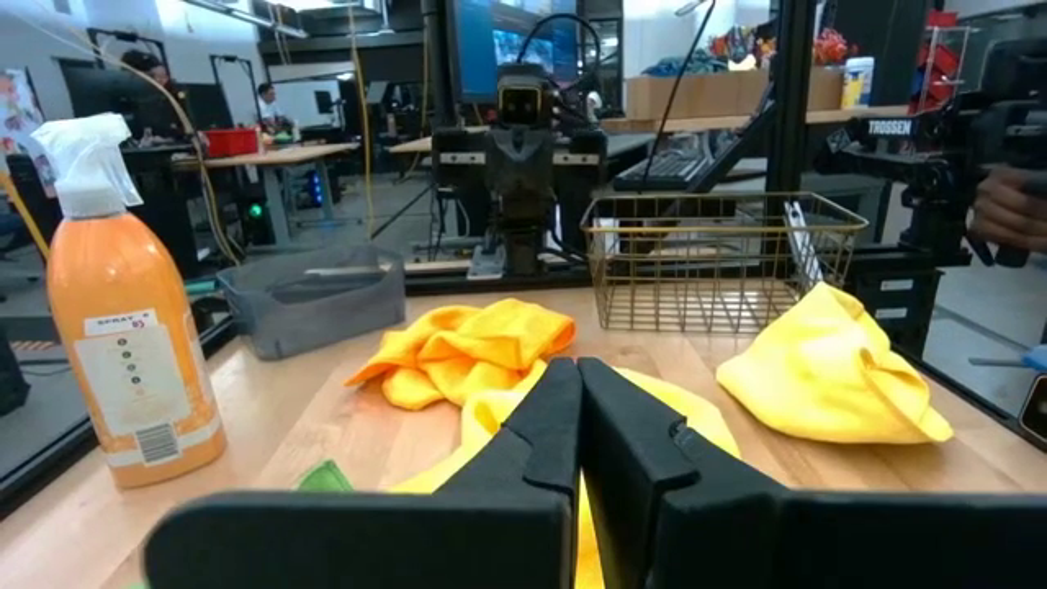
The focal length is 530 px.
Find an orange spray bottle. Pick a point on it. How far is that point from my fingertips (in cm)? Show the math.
Where the fingertips would meet: pixel (577, 392), depth ~ 11.0 cm
Orange spray bottle: pixel (115, 280), depth ~ 34.7 cm
Forward = object depth - fingertip depth = 34.7 - 11.0 = 23.7 cm
Right of the fingertips ~ -28.3 cm
Down from the fingertips ~ -3.2 cm
Total distance = sqrt(forward**2 + right**2 + down**2) = sqrt(23.7**2 + (-28.3)**2 + (-3.2)**2) = 37.1 cm
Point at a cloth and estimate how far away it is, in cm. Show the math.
Pixel: (470, 350)
Edges: (363, 367), (571, 340)
Size in pixels = sqrt((571 - 363)**2 + (367 - 340)**2) = 210 px
Physical size ~ 21.0 cm
Distance from the camera = focal length * physical size / size in pixels = 530 * 21.0 / 210 = 53.0 cm
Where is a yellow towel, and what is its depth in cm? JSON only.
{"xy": [820, 378], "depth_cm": 37.8}
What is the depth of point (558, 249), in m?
0.827
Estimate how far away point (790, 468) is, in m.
0.367
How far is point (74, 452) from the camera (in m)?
0.423
